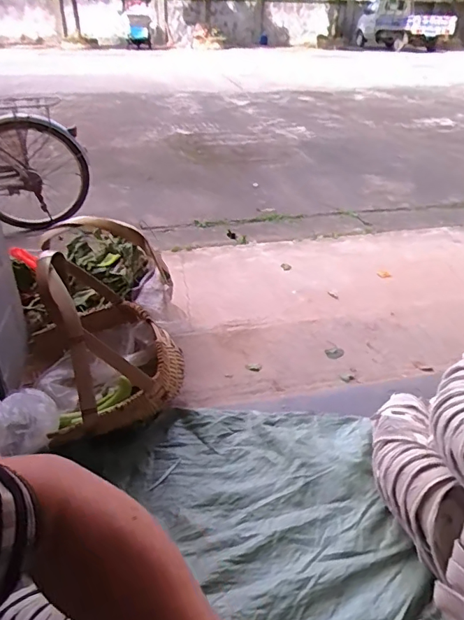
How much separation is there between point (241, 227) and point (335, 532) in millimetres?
2011

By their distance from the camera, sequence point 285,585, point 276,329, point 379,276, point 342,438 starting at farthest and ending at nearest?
point 379,276 → point 276,329 → point 342,438 → point 285,585

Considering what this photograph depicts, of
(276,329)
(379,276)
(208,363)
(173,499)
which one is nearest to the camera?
(173,499)

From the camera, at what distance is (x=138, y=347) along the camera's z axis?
4.364 feet

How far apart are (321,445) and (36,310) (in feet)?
2.95

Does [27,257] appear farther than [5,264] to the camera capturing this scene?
Yes

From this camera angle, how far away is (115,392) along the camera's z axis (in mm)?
1174

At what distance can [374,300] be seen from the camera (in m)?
1.82

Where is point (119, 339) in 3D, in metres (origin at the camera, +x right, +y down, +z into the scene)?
(-0.340, 0.090, 1.434)

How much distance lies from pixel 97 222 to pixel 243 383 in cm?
61.3

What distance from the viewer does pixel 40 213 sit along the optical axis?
2.22 meters

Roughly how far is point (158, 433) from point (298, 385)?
0.44m

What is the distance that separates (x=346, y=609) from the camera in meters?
0.82

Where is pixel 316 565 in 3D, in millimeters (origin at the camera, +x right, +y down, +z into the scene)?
(159, 481, 890)

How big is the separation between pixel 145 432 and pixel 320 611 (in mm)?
532

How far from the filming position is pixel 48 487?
293 millimetres

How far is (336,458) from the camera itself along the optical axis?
1.11m

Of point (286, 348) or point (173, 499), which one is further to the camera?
point (286, 348)

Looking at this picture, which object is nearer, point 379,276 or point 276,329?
point 276,329

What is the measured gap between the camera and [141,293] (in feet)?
4.66

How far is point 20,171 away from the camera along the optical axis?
6.831 ft

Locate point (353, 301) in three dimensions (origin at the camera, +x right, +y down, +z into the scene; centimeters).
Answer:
(46.8, -3.1, 181.3)

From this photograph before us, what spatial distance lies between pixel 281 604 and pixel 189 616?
2.152 ft
